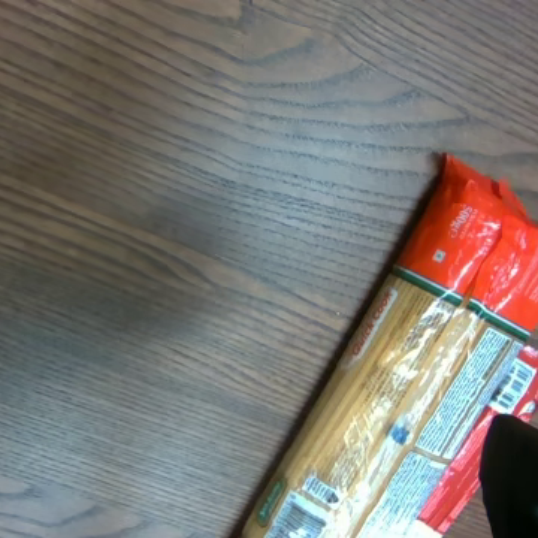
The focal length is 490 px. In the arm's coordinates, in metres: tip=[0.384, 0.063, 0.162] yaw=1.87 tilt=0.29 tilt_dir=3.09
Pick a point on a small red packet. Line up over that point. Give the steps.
Small red packet: at (535, 378)
Spot straight below the gripper: (184, 273)
Gap right in the image ≈ 0.211 m
Gap up in the image ≈ -0.065 m
Image right, in the arm's axes = (cos(yaw), sin(yaw)) = (cos(1.87), sin(1.87)) = (-0.295, 0.956)
Image up, in the arm's axes = (-sin(yaw), cos(yaw)) = (-0.956, -0.295)
Move = gap right × image right + gap up × image up = 0.211 × (-0.295, 0.956) + (-0.065) × (-0.956, -0.295) = (0.000, 0.221) m
Goal = tip + move = (0.384, 0.063) + (0.000, 0.221) = (0.384, 0.284) m
Length of the move = √(0.000² + 0.221²) = 0.221 m
Already lined up (within 0.02 m)? 0.221 ≥ 0.02, so no
